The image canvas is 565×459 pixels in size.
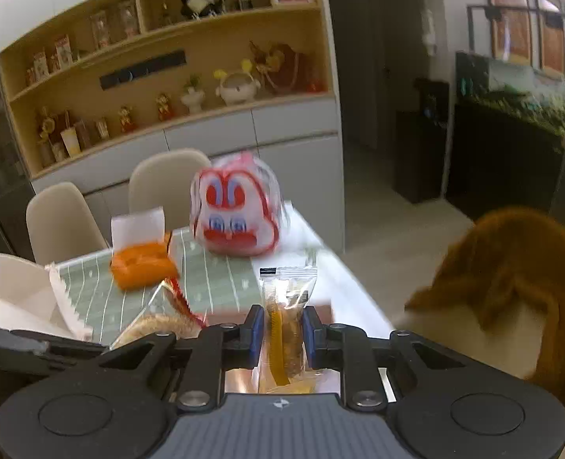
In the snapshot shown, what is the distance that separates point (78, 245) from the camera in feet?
3.946

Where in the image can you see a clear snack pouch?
(286, 324)

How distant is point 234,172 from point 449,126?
204.3 cm

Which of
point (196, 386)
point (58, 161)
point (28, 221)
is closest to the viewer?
point (196, 386)

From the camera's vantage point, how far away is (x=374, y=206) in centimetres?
229.6

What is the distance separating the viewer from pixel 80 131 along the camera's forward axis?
1266 millimetres

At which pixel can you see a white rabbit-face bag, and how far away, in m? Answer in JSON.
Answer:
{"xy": [237, 208], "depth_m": 0.594}

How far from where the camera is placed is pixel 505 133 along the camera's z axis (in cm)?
139.4

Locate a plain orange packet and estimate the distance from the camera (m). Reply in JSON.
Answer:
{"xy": [142, 267], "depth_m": 0.585}

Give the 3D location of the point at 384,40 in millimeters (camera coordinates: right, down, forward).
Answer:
(977, -1824, 2277)

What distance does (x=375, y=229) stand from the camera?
6.716 feet

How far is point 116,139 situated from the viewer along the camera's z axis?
128.8 centimetres

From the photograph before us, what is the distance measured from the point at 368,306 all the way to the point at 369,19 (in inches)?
116.66

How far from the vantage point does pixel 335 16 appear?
257.8 centimetres

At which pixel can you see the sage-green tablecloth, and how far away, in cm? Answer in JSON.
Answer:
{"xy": [215, 281], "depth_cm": 59.7}

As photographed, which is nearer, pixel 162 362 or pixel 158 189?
pixel 162 362

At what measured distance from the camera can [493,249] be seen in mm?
527

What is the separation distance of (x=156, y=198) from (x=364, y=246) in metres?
1.345

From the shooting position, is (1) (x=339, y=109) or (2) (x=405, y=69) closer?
(1) (x=339, y=109)

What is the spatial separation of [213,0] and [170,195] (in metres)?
1.007

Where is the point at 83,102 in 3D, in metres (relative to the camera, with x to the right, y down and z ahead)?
(-1.124, -0.734, 1.271)
